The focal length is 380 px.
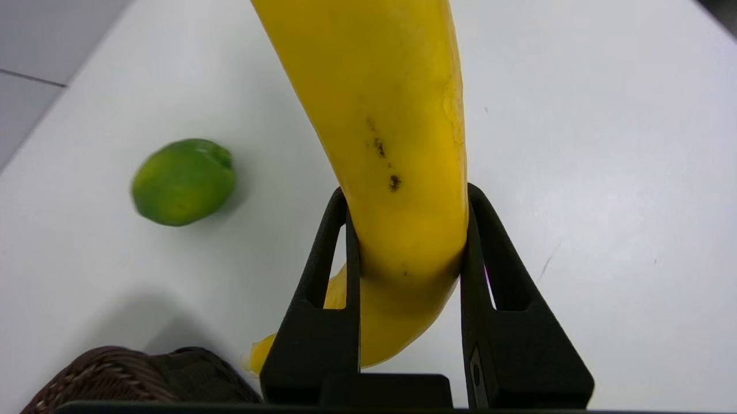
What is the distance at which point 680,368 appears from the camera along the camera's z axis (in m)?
0.28

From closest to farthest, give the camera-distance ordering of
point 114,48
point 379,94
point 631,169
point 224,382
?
point 379,94 < point 631,169 < point 224,382 < point 114,48

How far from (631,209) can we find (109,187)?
0.46m

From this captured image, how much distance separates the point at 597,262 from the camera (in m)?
0.29

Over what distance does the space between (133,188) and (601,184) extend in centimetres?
36.7

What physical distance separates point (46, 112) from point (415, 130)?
17.52 inches

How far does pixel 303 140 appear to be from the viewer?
33.0 centimetres

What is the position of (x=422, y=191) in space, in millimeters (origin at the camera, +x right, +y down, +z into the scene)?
(13, -5, 96)

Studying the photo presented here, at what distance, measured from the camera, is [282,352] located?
7.8 cm

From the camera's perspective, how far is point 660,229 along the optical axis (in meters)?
0.28

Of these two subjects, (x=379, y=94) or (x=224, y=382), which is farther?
(x=224, y=382)

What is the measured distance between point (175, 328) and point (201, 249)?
0.08 m

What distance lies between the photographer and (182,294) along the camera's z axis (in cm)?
35.8

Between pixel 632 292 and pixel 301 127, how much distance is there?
0.30 meters

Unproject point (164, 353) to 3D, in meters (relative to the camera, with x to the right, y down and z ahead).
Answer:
(-0.203, 0.139, 0.365)

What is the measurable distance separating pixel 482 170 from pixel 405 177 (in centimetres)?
22.9

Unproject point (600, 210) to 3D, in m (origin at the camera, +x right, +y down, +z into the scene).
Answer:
(0.179, -0.001, 0.291)

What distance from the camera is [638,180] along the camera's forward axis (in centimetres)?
28.5

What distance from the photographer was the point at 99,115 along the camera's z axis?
1.187 ft

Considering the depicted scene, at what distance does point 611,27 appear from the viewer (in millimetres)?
284

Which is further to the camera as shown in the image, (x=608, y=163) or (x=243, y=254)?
(x=243, y=254)

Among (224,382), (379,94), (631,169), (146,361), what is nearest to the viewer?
(379,94)

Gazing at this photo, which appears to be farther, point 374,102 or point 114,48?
point 114,48
